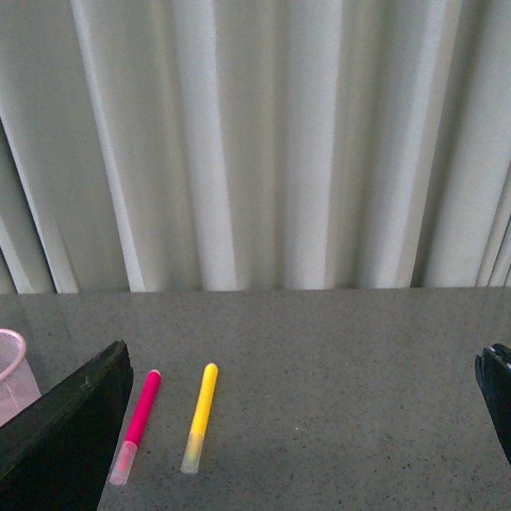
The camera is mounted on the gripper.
Looking down the gripper's axis, the fingertips are behind the pink pen by 197 mm.
Measured against the claw, the pink pen lies left.
Judging by the wrist camera, the tool tip reaches alignment with the pink pen by moving down.
